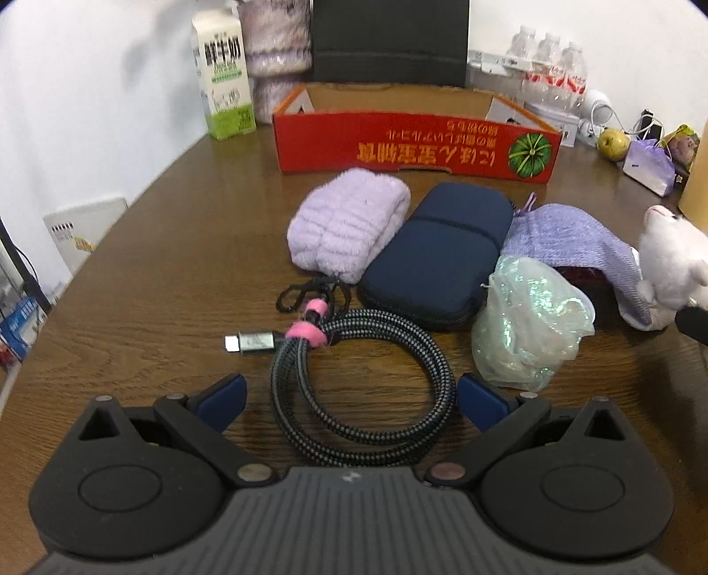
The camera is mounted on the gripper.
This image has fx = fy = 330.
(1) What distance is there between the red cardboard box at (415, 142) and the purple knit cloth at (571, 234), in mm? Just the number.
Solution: 192
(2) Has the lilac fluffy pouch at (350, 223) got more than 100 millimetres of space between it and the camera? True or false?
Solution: true
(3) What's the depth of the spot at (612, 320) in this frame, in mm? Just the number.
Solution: 188
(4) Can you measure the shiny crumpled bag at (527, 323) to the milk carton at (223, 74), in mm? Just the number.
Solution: 535
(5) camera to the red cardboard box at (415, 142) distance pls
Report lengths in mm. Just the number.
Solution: 317
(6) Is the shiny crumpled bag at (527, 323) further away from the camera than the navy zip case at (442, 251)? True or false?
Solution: false
